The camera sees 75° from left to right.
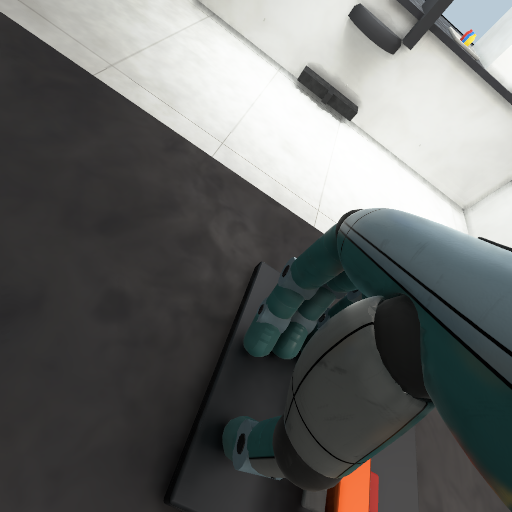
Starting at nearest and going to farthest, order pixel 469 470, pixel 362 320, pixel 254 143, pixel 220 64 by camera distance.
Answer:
pixel 362 320, pixel 469 470, pixel 254 143, pixel 220 64

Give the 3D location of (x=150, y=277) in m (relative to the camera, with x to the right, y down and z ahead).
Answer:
(-0.069, 0.014, 0.216)

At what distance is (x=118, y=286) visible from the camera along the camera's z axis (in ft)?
0.66

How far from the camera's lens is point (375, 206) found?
2.10m

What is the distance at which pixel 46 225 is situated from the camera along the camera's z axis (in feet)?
0.66

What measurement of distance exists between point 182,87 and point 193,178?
1671mm

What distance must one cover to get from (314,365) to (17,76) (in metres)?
0.30

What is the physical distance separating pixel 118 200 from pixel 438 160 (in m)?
2.94

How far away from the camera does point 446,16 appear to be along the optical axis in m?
2.89

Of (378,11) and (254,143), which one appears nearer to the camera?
(254,143)

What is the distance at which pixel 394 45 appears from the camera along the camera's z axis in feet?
7.05

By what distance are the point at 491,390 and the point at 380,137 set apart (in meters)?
2.91

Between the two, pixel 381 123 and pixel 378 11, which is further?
pixel 381 123

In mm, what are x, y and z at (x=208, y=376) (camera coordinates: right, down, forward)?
(-29, 73, 201)

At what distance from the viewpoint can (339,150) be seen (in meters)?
2.26

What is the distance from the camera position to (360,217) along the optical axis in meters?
0.13

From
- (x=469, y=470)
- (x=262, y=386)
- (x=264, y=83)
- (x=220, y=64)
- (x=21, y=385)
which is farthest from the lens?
(x=264, y=83)

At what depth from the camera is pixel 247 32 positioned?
238.9cm

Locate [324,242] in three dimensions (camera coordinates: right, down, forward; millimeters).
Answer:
(32, -6, 155)

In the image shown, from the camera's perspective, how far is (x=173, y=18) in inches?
80.90

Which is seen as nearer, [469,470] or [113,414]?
[113,414]

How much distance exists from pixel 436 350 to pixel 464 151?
9.934ft

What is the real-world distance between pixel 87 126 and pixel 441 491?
382mm
